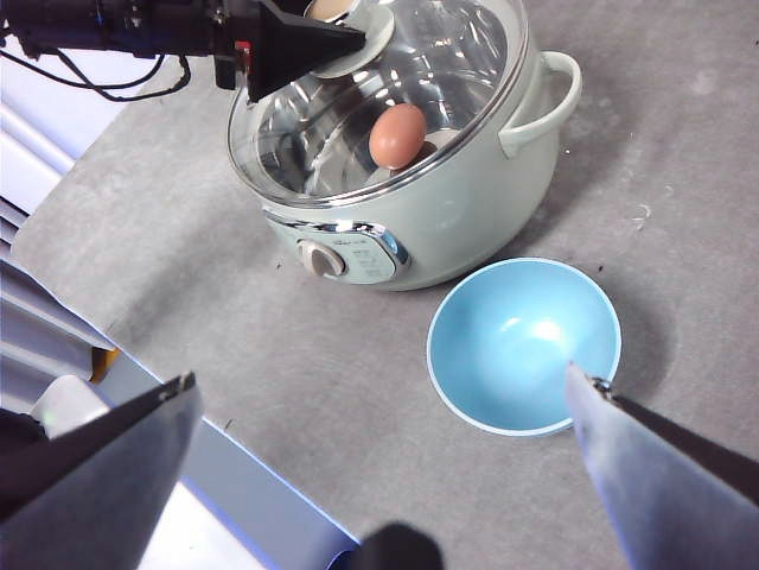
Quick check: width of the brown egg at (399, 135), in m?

0.043 m

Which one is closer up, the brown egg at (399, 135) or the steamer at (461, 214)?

the steamer

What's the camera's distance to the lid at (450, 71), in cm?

44.2 cm

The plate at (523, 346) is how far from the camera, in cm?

37.8 cm

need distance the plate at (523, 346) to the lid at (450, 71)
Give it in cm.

23.2 cm

